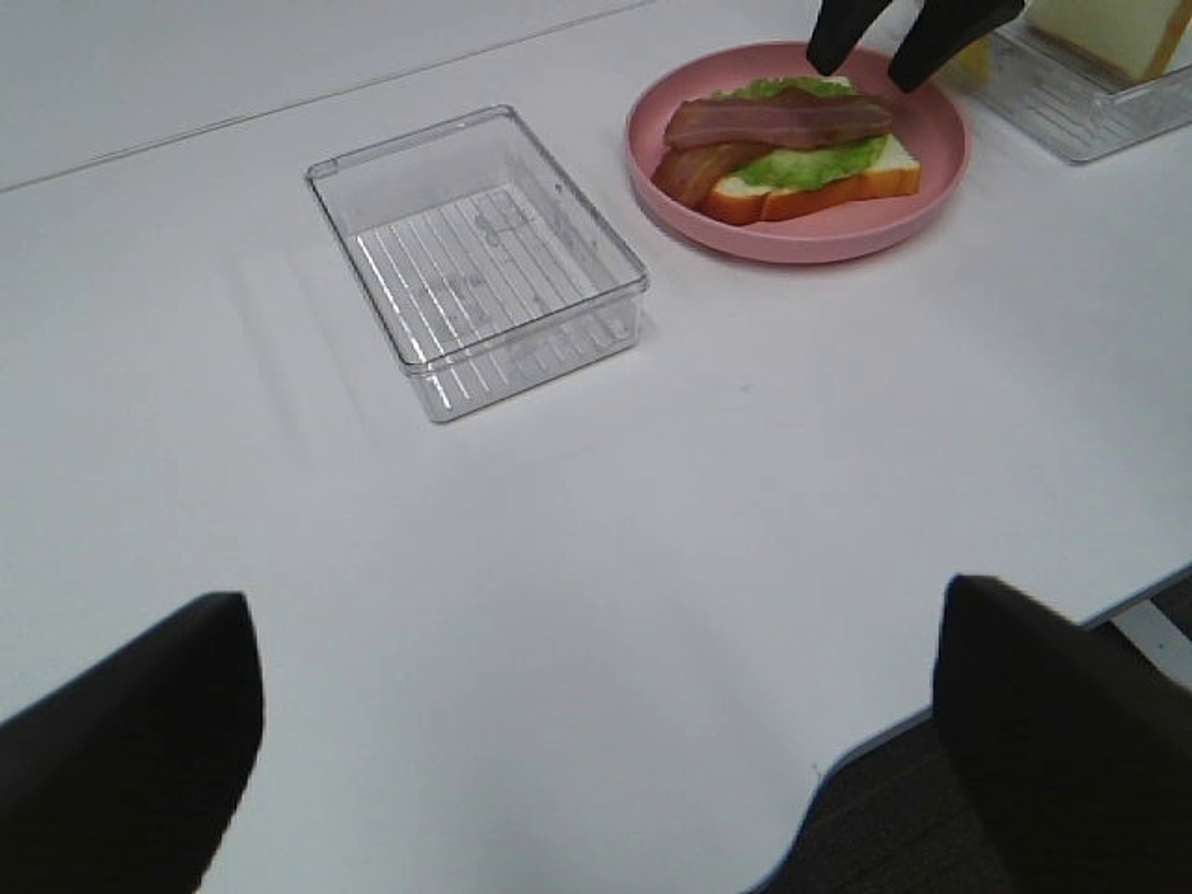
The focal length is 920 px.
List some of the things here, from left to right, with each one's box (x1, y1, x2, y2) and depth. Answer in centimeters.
- clear plastic basket: [307, 106, 648, 421], 54.3 cm
- pink plate: [626, 43, 970, 263], 58.2 cm
- bacon strip: [652, 142, 773, 209], 55.3 cm
- bacon strip: [663, 88, 892, 149], 56.2 cm
- bread slice: [700, 134, 922, 225], 54.5 cm
- green lettuce leaf: [715, 76, 887, 190], 54.9 cm
- clear plastic basket: [974, 19, 1192, 162], 57.4 cm

